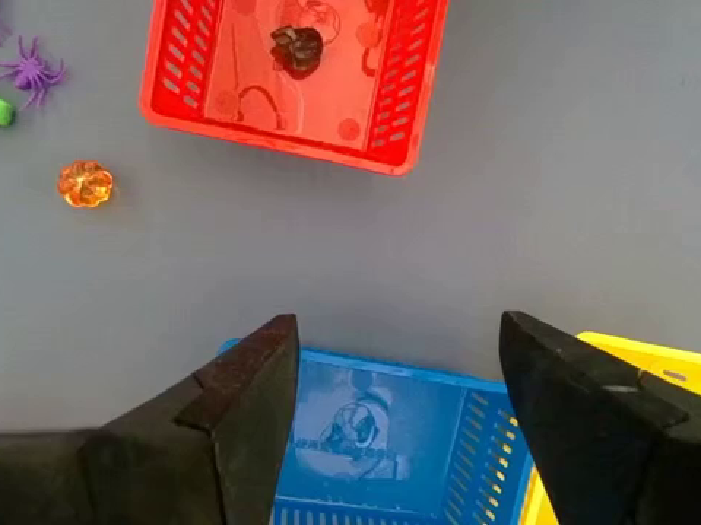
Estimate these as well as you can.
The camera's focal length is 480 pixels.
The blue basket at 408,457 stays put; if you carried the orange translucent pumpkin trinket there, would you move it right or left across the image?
right
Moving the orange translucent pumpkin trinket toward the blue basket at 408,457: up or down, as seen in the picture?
down
